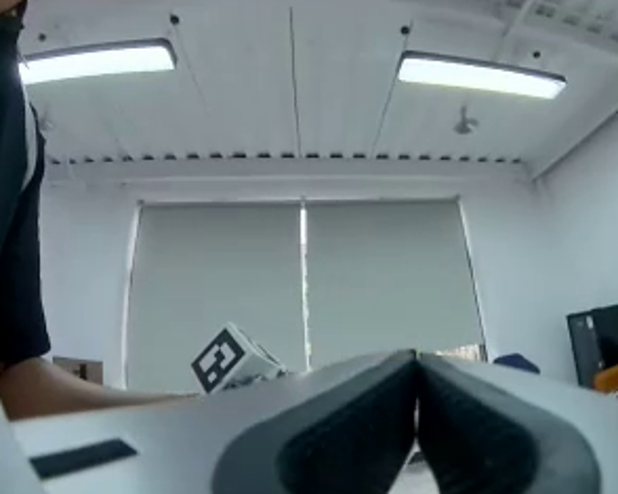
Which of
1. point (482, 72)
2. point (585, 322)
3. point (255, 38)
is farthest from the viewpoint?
point (585, 322)

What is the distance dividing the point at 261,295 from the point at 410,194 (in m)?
1.869

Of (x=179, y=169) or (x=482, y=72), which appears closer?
(x=482, y=72)

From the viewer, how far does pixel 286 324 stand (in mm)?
3154

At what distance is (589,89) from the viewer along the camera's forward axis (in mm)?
1814

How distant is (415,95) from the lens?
2273 millimetres

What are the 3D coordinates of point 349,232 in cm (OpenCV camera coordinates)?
(41.5, -15.0, 334.4)

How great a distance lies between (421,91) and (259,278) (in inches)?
89.78

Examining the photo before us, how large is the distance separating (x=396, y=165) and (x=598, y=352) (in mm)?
2734

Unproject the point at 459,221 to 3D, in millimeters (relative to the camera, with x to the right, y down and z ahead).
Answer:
(1653, -261, 3288)

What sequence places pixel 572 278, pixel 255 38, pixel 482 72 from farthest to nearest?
pixel 572 278
pixel 255 38
pixel 482 72

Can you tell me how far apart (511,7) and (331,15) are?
1140 millimetres

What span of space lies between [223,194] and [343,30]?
2141mm

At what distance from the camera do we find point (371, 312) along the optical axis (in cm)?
312.9

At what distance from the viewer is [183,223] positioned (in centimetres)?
345.5

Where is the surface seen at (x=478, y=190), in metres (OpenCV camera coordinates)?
(1.912, -0.639, 3.267)

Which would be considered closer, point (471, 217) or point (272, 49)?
point (272, 49)

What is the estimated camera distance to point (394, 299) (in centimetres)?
313.8

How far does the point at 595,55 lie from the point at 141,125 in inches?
146.40

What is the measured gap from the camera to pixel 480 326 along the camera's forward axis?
2.987 m

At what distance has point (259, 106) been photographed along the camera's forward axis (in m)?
2.531

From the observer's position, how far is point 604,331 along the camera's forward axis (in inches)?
78.97

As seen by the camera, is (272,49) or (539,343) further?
(539,343)
